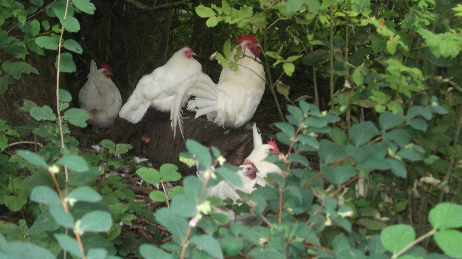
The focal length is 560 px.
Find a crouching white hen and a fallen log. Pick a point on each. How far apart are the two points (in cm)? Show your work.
Crouching white hen: at (160, 86), depth ~ 246.9 cm
Fallen log: at (170, 148), depth ~ 237.2 cm
Gap across the image ~ 28.1 cm
Depth gap = 246.9 - 237.2 = 9.7 cm
Total distance = sqrt(gap across the image**2 + depth gap**2) = sqrt(28.1**2 + 9.7**2) = 29.7 cm
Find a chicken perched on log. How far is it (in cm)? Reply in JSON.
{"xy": [226, 91], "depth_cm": 236.5}
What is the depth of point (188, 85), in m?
2.25
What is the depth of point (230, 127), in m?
2.37
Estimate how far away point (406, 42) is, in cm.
140.9
